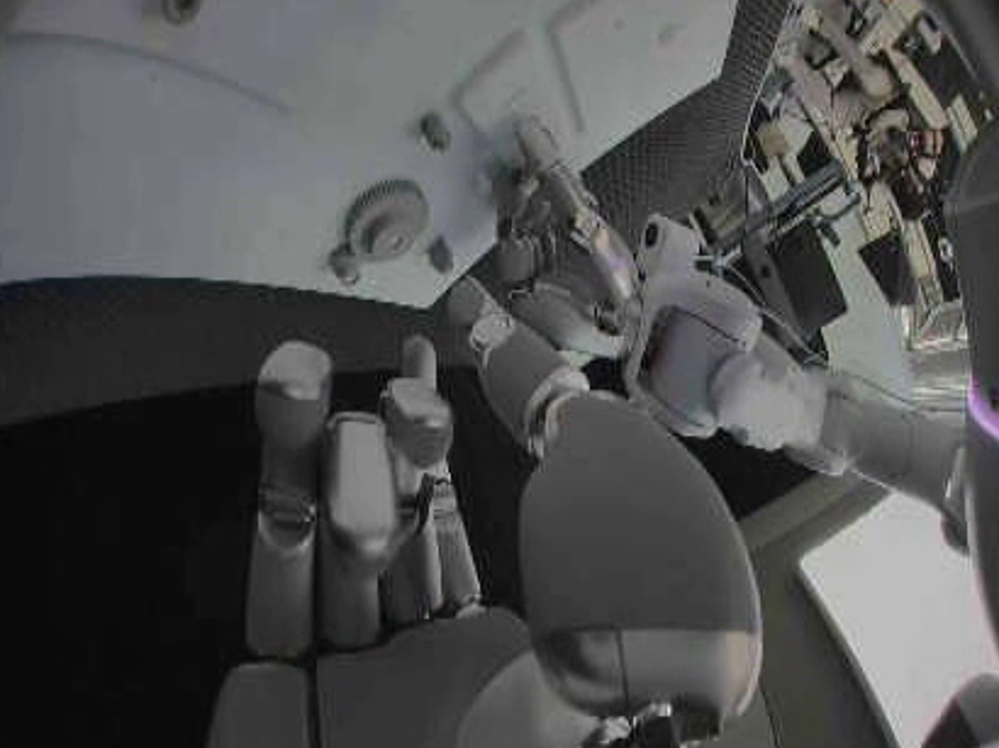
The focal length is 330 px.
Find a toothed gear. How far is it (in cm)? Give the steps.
Pixel: (388, 218)
Edges: (387, 181), (387, 259)
Span in the image = 259 - 181 = 78 px
Actual span: about 4.5 cm
Distance = focal length * actual span / span in the image = 330 * 4.5 / 78 = 19.0 cm
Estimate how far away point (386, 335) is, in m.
0.394
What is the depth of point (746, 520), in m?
2.072
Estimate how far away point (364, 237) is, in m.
0.201
